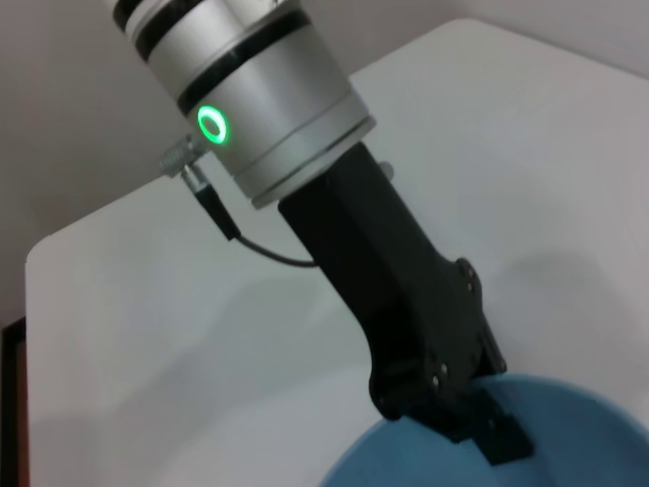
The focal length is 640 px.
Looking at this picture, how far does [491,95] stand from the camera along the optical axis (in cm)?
64.4

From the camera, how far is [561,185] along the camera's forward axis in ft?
1.658

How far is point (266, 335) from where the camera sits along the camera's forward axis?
49.0 cm

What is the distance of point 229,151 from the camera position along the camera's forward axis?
253mm

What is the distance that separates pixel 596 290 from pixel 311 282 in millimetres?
212

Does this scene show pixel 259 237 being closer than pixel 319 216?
No

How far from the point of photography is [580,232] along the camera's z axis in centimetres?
46.1

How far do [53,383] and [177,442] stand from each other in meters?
0.156

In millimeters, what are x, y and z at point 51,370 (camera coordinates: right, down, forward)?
(-230, 107, 550)

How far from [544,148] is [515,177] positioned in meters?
0.043

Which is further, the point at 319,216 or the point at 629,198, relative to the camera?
the point at 629,198

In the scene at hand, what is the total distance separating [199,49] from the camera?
24.0 centimetres

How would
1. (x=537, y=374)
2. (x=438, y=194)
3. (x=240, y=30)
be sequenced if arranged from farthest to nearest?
(x=438, y=194) → (x=537, y=374) → (x=240, y=30)

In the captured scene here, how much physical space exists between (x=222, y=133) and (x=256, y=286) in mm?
301

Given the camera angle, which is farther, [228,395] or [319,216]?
[228,395]

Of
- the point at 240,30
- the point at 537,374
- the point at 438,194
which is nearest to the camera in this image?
the point at 240,30

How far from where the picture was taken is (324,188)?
0.246m

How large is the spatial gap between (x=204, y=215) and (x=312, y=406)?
29.4 centimetres

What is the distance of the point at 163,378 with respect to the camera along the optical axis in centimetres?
49.3

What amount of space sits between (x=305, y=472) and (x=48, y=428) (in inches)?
8.86

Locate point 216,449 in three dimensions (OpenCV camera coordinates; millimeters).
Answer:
(-70, 135, 424)

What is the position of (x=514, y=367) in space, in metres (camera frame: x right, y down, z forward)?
(0.116, 0.076, 0.395)

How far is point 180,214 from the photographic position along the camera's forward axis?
67.6cm
